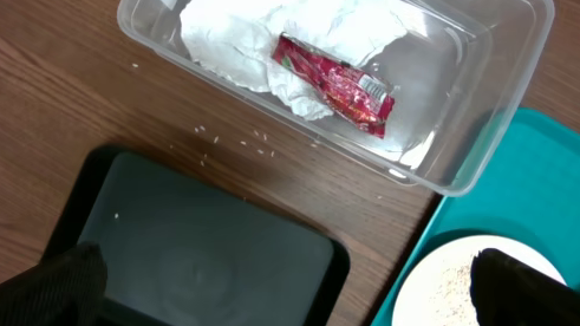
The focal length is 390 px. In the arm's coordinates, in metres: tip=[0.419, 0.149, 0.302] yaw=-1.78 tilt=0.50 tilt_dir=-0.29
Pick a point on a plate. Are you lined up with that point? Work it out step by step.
Plate: at (427, 292)
Where the gripper would land: (277, 173)
Offset right in the image ≈ 0.155 m
Offset up in the image ≈ -0.120 m
Image right, in the arm's axes = (cos(yaw), sin(yaw)) = (cos(-1.78), sin(-1.78)) = (-0.208, -0.978)
Image up, in the arm's axes = (-sin(yaw), cos(yaw)) = (0.978, -0.208)
Move = offset right · image right + offset up · image up = 0.155 · (-0.208, -0.978) + (-0.120) · (0.978, -0.208) = (-0.150, -0.127) m
New position = tip + move = (0.419, 0.149) + (-0.150, -0.127) = (0.269, 0.022) m
Length of the move = √((-0.150)² + (-0.127)²) = 0.197 m
Lined up (within 0.02 m)? 0.197 ≥ 0.02, so no
